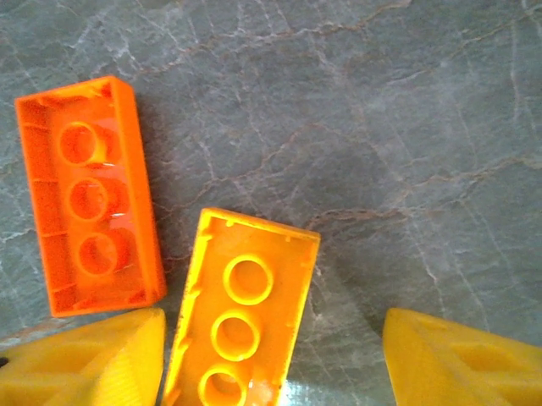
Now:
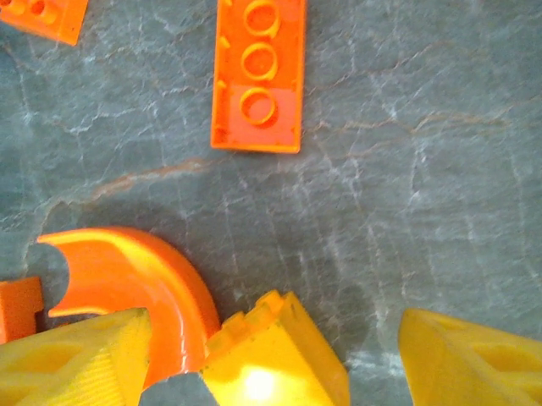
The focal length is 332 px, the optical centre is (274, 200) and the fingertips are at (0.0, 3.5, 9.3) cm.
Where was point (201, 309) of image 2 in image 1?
out of view
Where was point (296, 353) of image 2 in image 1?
out of view
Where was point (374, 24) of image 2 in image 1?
[226, 118]
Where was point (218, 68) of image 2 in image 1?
[40, 221]
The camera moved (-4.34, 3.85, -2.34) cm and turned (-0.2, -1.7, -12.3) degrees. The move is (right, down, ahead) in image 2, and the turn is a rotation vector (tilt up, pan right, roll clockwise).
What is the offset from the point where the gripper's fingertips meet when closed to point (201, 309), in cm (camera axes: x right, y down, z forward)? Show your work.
Same point in image 1: out of view, so can't triangulate
Depth by eye: about 11.8 cm
Right of the camera = (x - centre x) * depth / focal length = (201 - 274) * 11.8 / 332 = -2.6 cm
Down from the camera = (y - centre y) * depth / focal length = (309 - 200) * 11.8 / 332 = 3.9 cm
From the fingertips = (right, down, depth) - fingertips = (-2.6, 3.9, 11.8) - (0.0, 3.5, 9.3) = (-2.6, 0.4, 2.5) cm
Between the fingers? no
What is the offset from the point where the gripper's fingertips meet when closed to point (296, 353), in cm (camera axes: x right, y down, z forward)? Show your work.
Same point in image 1: out of view, so can't triangulate
Depth by eye: about 9.7 cm
Right of the camera = (x - centre x) * depth / focal length = (296 - 274) * 9.7 / 332 = 0.6 cm
Down from the camera = (y - centre y) * depth / focal length = (353 - 200) * 9.7 / 332 = 4.5 cm
From the fingertips = (right, down, depth) - fingertips = (0.6, 4.5, 9.7) - (0.0, 3.5, 9.3) = (0.6, 1.0, 0.4) cm
Between the fingers? maybe
